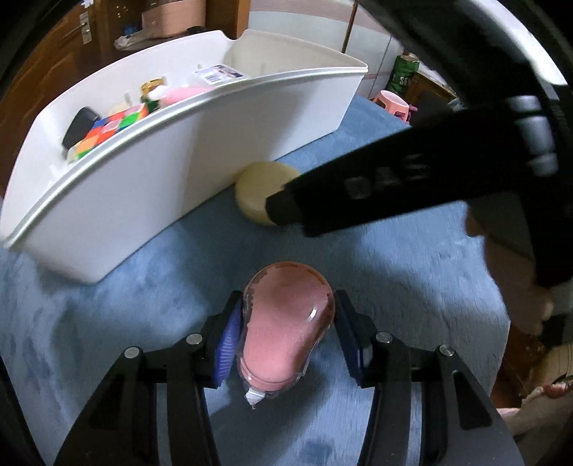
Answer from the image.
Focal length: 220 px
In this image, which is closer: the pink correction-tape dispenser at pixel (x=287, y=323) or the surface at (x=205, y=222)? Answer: Between the pink correction-tape dispenser at pixel (x=287, y=323) and the surface at (x=205, y=222), the one that comes first in depth is the pink correction-tape dispenser at pixel (x=287, y=323).
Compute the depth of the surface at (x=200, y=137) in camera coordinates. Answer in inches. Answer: The distance from the camera to the surface at (x=200, y=137) comes out to 4.4 in.
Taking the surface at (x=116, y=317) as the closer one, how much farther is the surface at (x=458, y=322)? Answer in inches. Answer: Seen from the camera, the surface at (x=458, y=322) lies further off than the surface at (x=116, y=317) by about 1.1 in.
